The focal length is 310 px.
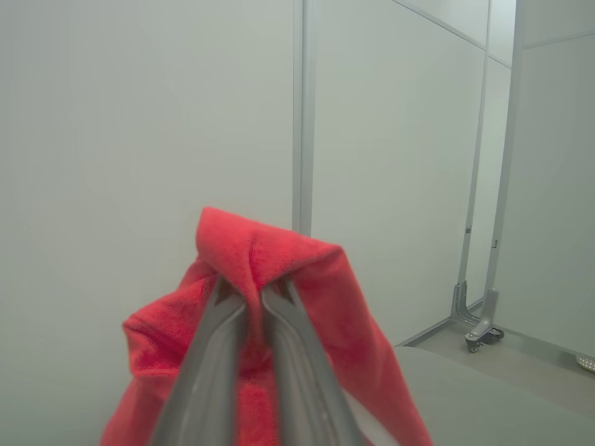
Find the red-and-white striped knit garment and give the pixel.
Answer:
(264, 254)

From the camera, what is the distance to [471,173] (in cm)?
139.0

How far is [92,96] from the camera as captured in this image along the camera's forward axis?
0.399 meters

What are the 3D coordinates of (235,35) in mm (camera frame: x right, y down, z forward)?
(-114, -350, 553)

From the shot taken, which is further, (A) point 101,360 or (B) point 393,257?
(B) point 393,257

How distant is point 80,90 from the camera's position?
15.24 inches

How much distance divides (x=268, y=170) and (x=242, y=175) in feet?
0.228

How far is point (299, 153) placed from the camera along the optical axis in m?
0.737

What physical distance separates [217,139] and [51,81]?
0.271 m

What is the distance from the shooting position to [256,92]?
60.9 centimetres

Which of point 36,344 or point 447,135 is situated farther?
point 447,135

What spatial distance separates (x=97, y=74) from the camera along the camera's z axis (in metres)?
0.398

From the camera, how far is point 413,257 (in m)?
1.187

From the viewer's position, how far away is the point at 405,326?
124.5 centimetres

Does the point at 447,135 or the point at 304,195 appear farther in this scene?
the point at 447,135

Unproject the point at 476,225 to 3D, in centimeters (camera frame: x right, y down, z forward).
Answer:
(78.8, 1.3, 147.3)

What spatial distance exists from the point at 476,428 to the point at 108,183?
0.684 meters

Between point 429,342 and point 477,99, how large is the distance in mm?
1024
